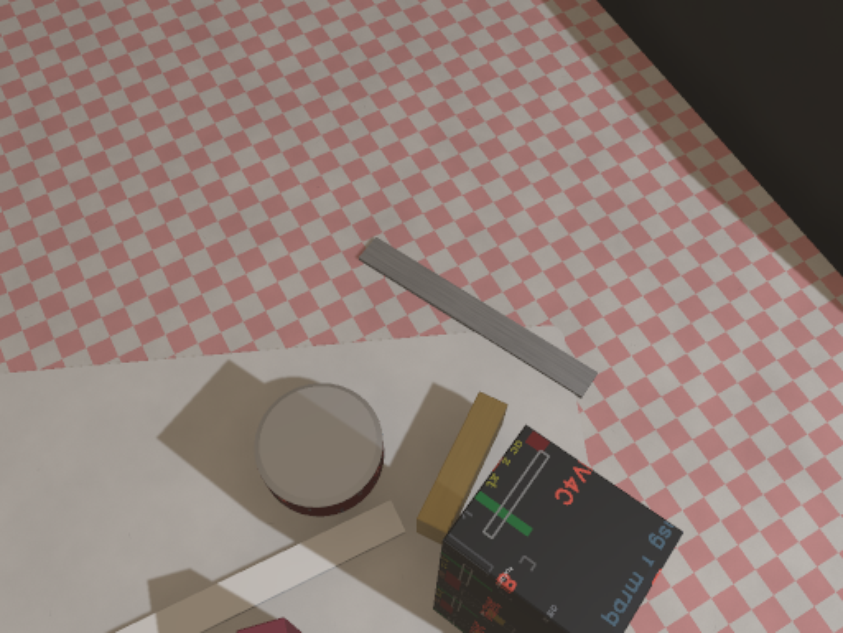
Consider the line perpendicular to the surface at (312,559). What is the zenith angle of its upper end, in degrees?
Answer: 0
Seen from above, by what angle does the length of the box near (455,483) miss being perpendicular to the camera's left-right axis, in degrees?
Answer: 26
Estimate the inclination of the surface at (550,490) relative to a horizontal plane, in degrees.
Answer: 0
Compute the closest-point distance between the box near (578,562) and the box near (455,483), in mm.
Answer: 17
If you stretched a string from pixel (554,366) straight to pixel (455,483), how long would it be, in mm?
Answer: 129
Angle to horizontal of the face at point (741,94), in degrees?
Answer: 90
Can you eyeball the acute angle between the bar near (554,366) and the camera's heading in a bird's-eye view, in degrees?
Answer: 56
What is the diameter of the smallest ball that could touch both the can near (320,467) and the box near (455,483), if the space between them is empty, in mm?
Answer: 39
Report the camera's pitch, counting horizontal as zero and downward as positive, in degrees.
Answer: 64
